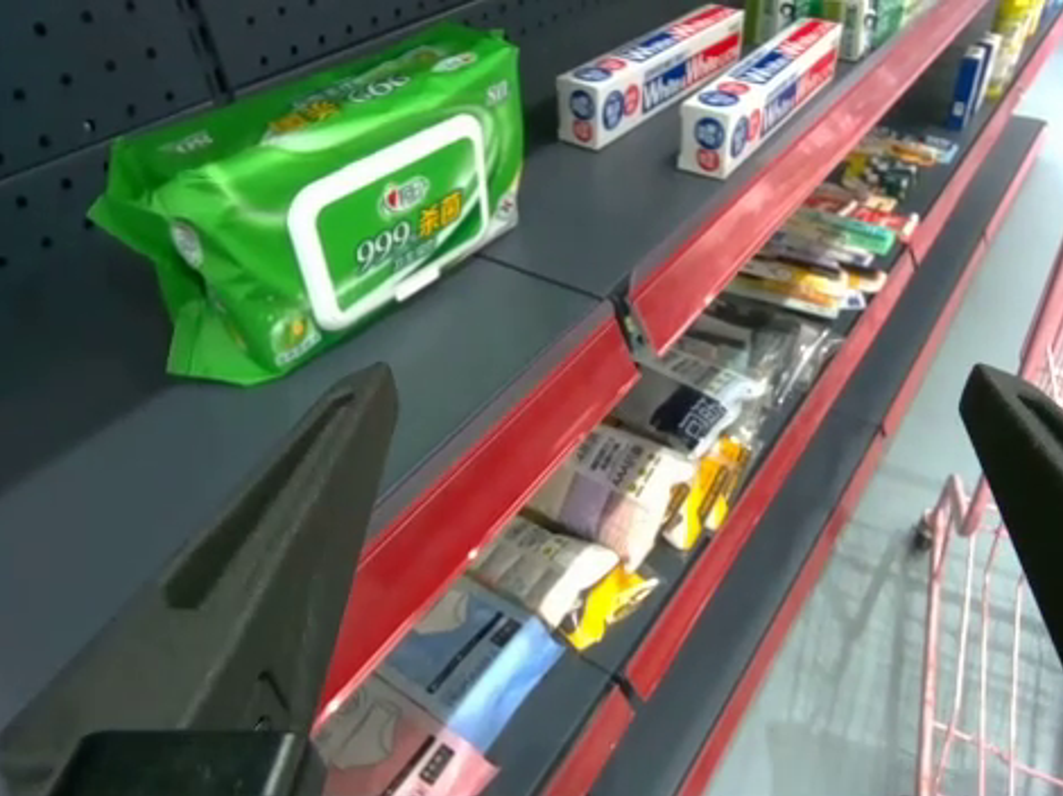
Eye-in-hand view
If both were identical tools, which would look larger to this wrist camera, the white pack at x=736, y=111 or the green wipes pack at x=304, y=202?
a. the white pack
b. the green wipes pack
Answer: b
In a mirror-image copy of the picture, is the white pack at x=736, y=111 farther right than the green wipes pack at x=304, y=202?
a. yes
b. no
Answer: b
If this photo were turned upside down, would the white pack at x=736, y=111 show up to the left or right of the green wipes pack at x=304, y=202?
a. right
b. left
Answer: b
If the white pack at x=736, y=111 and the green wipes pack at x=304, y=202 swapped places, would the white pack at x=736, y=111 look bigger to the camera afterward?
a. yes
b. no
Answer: a
